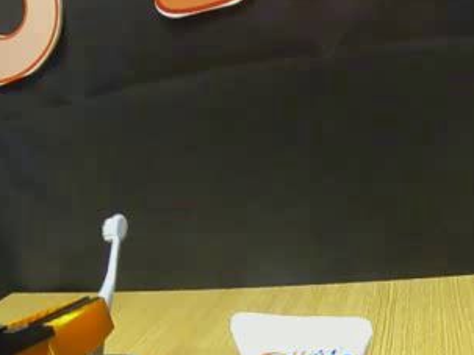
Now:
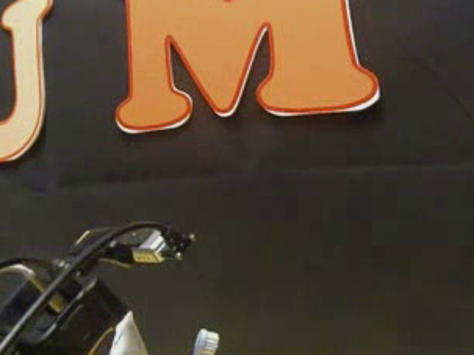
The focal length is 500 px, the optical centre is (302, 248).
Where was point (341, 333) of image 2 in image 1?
[454, 240]
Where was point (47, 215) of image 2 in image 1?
[76, 130]
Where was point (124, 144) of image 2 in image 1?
[168, 34]
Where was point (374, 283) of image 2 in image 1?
out of view
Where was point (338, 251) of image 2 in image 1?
[450, 141]
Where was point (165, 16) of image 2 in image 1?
out of view
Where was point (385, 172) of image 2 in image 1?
out of view
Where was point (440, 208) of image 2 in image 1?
out of view
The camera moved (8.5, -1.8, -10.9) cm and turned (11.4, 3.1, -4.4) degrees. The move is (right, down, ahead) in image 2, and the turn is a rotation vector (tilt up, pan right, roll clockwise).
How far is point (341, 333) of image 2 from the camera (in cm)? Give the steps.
In image 1: (454, 240)
Lens distortion: too large to triangulate
Depth by eye: about 65.2 cm
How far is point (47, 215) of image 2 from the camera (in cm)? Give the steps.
In image 1: (76, 130)
Lens distortion: too large to triangulate
Depth by eye: about 71.3 cm
